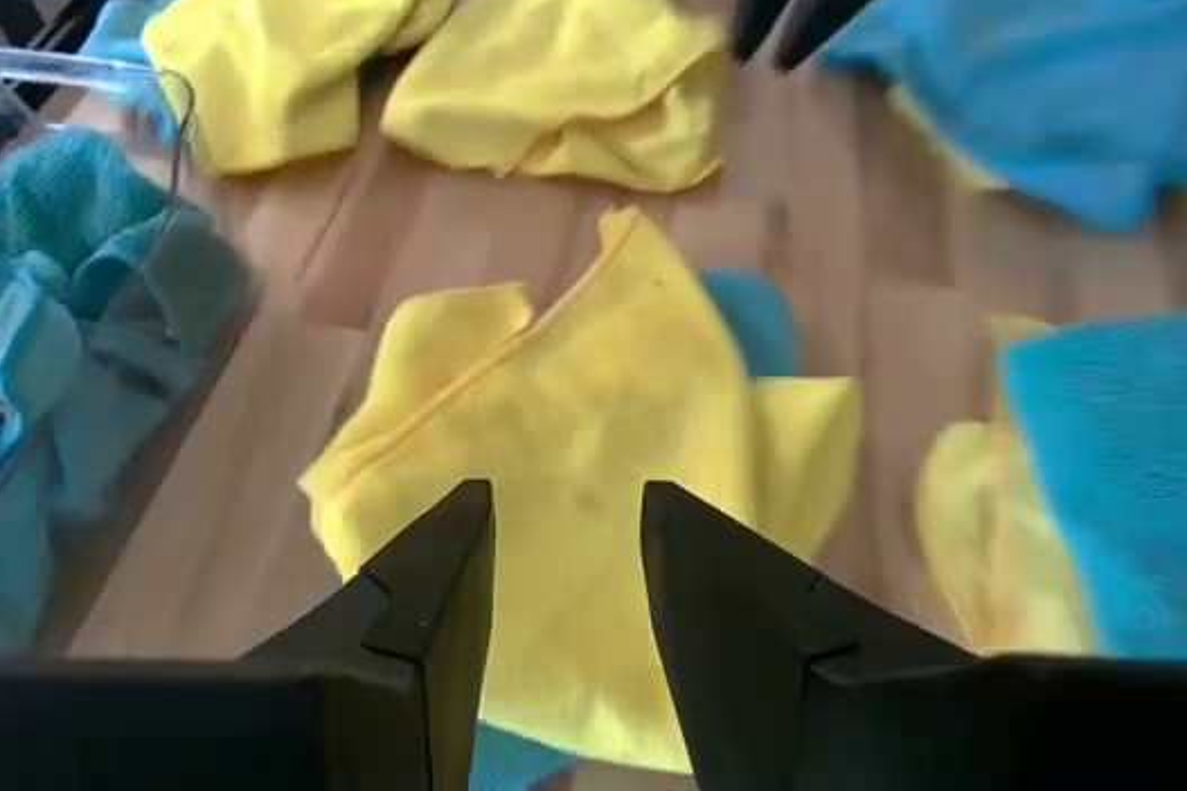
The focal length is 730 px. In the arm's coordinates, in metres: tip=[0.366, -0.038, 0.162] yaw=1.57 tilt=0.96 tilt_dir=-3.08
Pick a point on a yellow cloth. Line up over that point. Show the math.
Yellow cloth: pixel (561, 409)
Spot straight below the gripper: (588, 704)
Gap right in the image ≈ -0.003 m
Gap up in the image ≈ 0.096 m
Image right, in the arm's axes = (cos(yaw), sin(yaw)) = (cos(1.57), sin(1.57)) = (0.001, 1.000)
Image up, in the arm's axes = (-sin(yaw), cos(yaw)) = (-1.000, 0.001)
Move = gap right · image right + gap up · image up = -0.003 · (0.001, 1.000) + 0.096 · (-1.000, 0.001) = (-0.096, -0.003) m
Goal = tip + move = (0.366, -0.038) + (-0.096, -0.003) = (0.270, -0.041) m
Distance to move = √((-0.096)² + (-0.003)²) = 0.096 m
Lined up already (within 0.02 m)? 0.096 ≥ 0.02, so no
